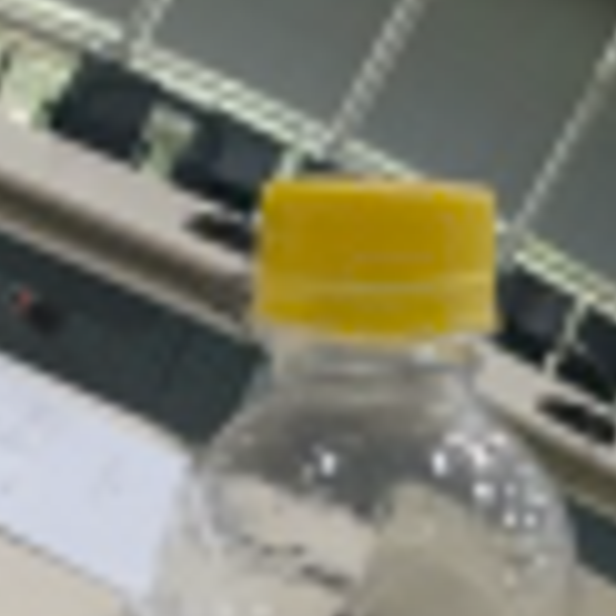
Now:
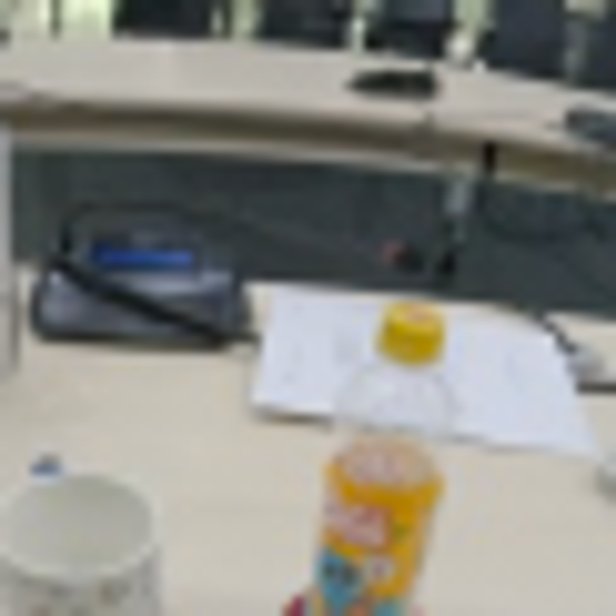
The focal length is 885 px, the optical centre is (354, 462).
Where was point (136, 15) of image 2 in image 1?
[63, 123]
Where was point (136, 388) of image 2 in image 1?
out of view
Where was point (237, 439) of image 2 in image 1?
out of view
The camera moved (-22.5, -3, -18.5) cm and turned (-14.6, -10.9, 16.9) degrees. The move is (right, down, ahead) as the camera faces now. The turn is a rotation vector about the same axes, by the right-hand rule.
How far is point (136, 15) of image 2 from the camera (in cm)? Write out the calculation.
Match in image 1: (63, 123)
Lens distortion: too large to triangulate
Depth ≈ 427.7 cm
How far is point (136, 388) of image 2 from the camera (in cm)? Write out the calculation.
Match in image 1: out of view, so can't triangulate
Depth ≈ 73.7 cm
